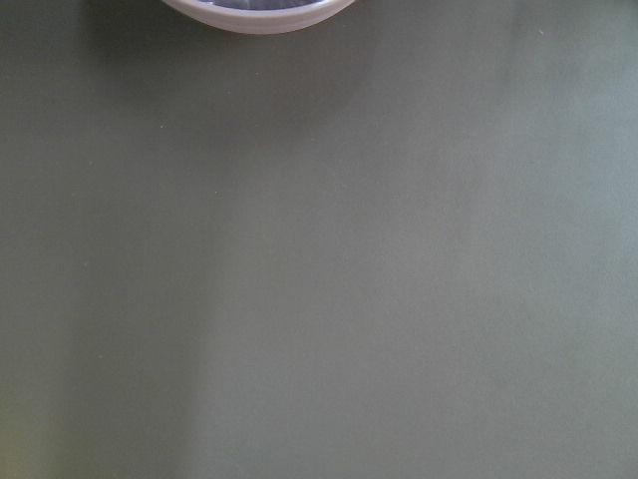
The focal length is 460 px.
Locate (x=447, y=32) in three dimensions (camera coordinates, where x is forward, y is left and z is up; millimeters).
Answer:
(332, -91, 148)

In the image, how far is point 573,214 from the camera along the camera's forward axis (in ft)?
1.13

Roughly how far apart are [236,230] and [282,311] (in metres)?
0.07

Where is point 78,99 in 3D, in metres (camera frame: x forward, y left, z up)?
(0.310, 0.163, 0.093)

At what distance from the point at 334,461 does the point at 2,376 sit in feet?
0.78

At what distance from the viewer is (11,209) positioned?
308 millimetres

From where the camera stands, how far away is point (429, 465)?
34.0 cm

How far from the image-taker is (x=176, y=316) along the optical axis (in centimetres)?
32.0

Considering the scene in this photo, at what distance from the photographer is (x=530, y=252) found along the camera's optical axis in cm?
34.3

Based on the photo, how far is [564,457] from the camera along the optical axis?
350 millimetres

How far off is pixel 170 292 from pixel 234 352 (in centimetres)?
6.1

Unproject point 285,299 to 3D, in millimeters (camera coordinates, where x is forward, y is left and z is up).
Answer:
(327, 25, -44)

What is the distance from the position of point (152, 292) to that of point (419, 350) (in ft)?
0.64

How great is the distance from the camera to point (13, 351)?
0.31 m

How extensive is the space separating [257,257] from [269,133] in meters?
0.09

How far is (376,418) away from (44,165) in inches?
11.42

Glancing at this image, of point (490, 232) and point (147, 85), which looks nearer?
point (147, 85)

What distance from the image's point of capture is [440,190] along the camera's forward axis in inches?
13.17

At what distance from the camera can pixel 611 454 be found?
35.4 centimetres
